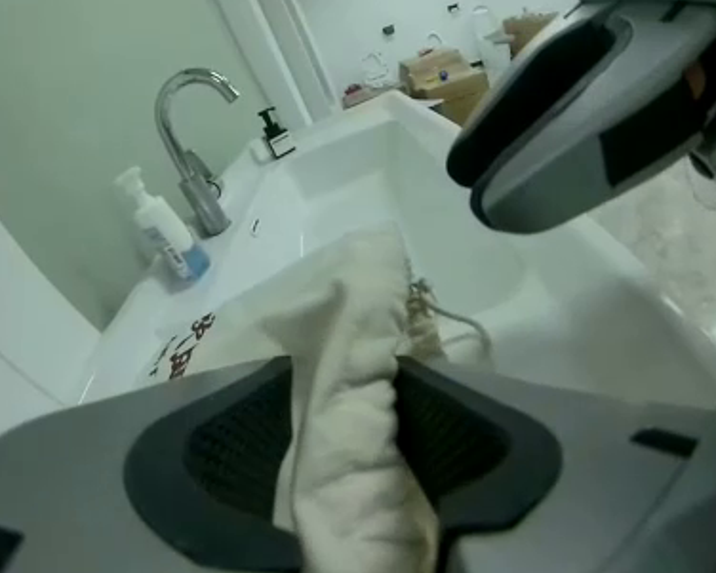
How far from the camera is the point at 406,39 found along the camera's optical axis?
10.936 ft

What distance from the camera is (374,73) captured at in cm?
366.3

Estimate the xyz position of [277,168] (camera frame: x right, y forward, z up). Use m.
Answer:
(-0.211, 0.680, 0.301)

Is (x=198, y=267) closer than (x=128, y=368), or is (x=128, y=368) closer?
(x=128, y=368)

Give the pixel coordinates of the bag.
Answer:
(347,311)

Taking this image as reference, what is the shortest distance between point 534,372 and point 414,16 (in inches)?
199.32

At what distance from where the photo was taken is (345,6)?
2.959 m

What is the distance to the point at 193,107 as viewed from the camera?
742 mm

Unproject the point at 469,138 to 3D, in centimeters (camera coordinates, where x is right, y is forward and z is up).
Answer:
(4.7, 10.4, 6.0)

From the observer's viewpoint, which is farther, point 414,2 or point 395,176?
point 414,2

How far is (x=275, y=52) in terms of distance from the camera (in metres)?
1.267

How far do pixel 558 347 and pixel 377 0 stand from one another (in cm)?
503.2

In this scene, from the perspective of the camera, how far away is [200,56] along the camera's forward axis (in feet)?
2.637

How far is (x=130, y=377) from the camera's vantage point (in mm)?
274

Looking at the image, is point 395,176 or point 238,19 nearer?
point 395,176

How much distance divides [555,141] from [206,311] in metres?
0.363

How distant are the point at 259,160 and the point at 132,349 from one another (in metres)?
0.656

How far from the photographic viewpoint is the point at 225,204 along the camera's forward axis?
0.546 metres
